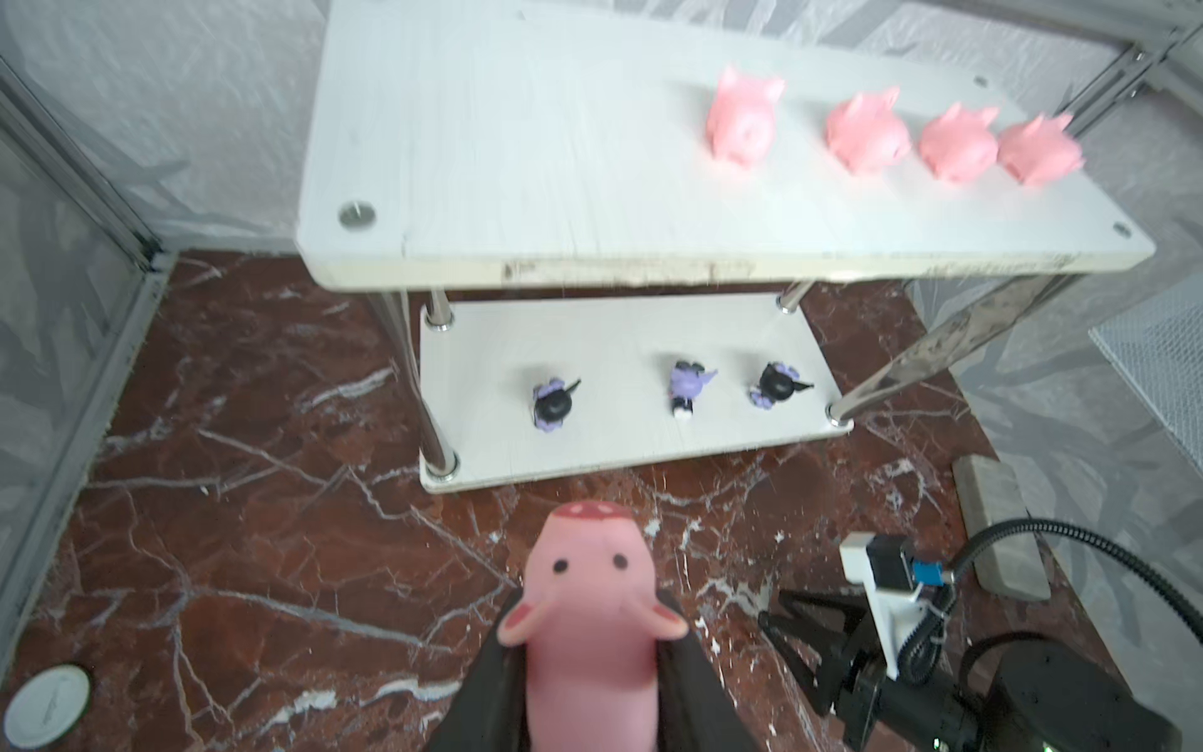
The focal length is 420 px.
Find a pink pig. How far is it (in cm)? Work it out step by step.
Pixel: (591, 620)
Endpoints: (511, 610), (654, 651)
Span in the image = sqrt((654 - 511)**2 + (651 - 610)**2) = 149 px
True span ~ 2.7 cm
Depth = focal length * true span / span in the image = 420 * 2.7 / 149 = 7.6 cm
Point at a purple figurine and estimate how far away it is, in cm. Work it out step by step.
Pixel: (691, 377)
Endpoints: (672, 408), (699, 363)
Span in the image = sqrt((699 - 672)**2 + (408 - 363)**2) = 52 px
True span ~ 5.5 cm
Depth = focal length * true span / span in the image = 420 * 5.5 / 52 = 44.4 cm
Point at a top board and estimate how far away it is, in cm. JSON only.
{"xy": [507, 160], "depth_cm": 18.8}
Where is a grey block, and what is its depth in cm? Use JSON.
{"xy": [1009, 568], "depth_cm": 51.0}
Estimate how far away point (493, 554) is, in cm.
43.1
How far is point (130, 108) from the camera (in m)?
0.421
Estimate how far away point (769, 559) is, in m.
0.487
